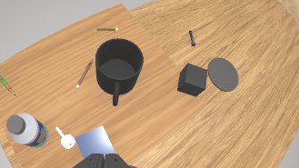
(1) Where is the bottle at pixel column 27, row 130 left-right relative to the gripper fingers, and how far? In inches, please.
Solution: Left 5.9 inches
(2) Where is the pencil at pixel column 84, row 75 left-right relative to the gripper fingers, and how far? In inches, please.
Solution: Left 3.4 inches
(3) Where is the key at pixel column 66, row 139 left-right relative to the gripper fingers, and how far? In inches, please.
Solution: Left 4.4 inches
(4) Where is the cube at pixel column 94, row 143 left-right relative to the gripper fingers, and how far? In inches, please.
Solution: Left 1.8 inches
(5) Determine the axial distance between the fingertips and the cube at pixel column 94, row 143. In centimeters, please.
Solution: Approximately 18.6 centimeters
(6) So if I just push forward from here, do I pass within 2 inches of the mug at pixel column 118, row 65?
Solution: Yes
